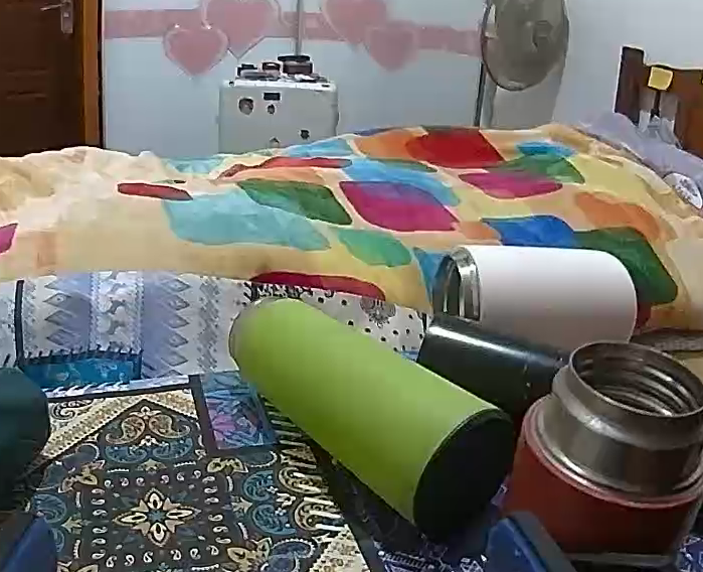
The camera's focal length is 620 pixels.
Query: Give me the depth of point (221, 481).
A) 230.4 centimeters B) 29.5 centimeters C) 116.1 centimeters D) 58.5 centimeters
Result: B
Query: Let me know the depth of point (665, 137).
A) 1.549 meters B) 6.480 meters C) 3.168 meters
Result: A
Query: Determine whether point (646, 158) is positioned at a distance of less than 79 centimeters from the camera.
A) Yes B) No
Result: B
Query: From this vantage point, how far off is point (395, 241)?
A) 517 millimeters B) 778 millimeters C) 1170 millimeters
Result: B
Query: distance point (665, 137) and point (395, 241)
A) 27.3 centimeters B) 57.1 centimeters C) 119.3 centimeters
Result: C
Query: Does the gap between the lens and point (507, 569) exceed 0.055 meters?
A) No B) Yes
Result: B
